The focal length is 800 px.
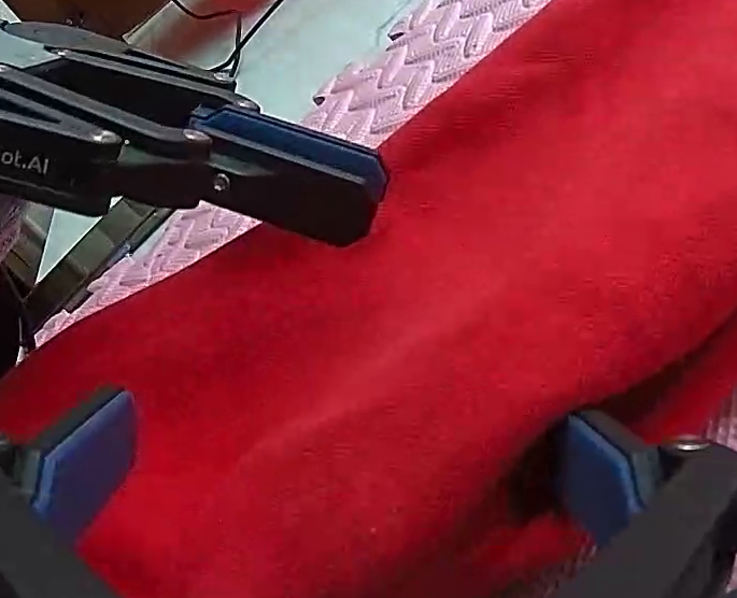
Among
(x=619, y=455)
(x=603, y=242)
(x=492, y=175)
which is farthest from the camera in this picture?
(x=492, y=175)

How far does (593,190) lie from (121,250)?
0.36 m

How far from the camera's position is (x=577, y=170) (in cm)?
19.9

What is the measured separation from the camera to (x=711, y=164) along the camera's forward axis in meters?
0.16

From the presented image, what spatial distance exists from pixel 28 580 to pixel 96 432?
52 mm

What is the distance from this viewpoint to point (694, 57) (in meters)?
0.19

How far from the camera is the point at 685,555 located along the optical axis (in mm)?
70

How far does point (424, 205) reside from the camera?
0.750 ft

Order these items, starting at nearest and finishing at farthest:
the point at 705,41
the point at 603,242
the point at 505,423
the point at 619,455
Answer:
the point at 619,455 → the point at 505,423 → the point at 603,242 → the point at 705,41

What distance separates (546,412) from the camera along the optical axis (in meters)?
0.14

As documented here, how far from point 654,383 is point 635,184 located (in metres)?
0.05

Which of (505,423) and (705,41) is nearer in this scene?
(505,423)

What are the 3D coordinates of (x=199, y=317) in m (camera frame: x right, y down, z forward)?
(-0.047, 0.006, 0.221)

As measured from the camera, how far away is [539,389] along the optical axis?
147mm

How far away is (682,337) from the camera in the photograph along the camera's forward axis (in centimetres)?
14.7

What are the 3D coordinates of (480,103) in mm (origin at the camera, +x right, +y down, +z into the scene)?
(34, -59, 236)

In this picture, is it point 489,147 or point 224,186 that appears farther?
point 489,147

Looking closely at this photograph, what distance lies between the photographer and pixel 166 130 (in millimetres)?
194

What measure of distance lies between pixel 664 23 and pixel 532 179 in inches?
2.48

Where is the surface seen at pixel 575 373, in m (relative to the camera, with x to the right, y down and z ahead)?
(0.039, 0.014, 0.147)

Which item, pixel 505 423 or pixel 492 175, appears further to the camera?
pixel 492 175

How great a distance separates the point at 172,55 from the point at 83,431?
2.384 feet

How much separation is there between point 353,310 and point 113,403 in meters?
0.09
